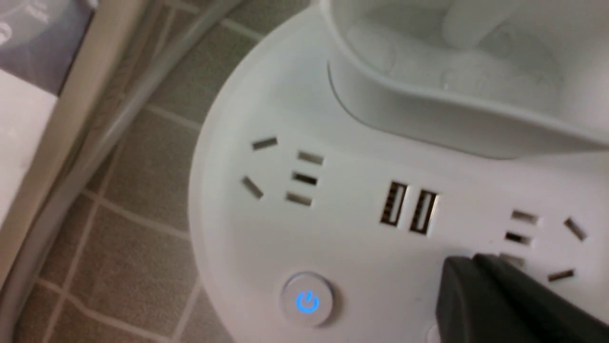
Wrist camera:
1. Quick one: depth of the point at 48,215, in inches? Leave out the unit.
5.7
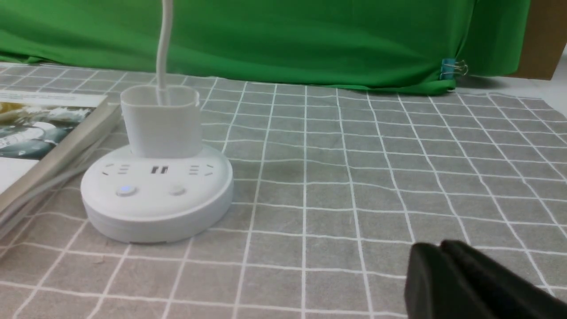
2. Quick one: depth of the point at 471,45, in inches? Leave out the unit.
27.6
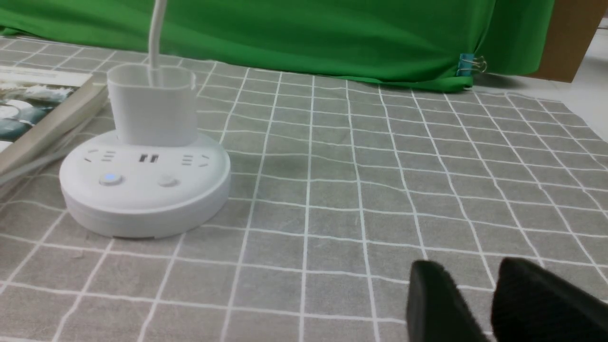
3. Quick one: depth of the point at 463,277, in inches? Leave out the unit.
13.3
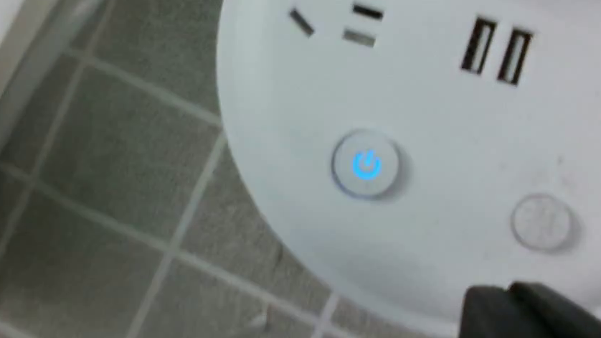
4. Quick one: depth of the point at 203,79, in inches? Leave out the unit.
7.4
